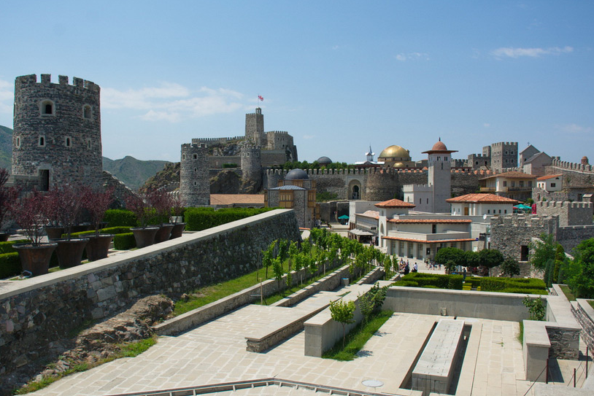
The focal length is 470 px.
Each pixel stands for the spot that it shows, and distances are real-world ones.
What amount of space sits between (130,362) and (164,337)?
1.25m

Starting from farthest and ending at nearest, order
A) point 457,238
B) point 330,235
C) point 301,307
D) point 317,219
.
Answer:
point 317,219
point 457,238
point 330,235
point 301,307

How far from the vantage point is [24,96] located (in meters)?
16.8

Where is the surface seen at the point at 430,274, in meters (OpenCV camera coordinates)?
(5.09, 2.91, 17.80)

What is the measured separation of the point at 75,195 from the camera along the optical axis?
45.4 ft

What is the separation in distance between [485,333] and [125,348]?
855 cm

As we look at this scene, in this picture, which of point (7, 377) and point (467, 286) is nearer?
point (7, 377)

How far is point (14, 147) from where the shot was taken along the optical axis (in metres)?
17.5

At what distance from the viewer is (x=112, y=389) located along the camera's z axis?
6.77 metres

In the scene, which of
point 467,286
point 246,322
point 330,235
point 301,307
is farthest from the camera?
point 330,235

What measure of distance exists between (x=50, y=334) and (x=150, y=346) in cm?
169

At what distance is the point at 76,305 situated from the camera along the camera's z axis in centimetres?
817

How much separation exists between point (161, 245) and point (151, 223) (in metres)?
7.46

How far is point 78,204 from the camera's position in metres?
12.5

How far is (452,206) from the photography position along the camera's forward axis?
35648 mm

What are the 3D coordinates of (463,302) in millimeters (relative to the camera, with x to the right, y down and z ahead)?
(4880, 3068, 13769)

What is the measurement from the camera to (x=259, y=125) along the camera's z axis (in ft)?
239

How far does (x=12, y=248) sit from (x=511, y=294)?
43.2 feet

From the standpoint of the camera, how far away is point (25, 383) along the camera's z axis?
6.75 metres

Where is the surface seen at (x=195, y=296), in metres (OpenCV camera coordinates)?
(-2.36, 2.30, 10.95)

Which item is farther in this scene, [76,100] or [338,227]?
[338,227]

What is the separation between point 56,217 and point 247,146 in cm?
4485

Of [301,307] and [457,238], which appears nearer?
[301,307]
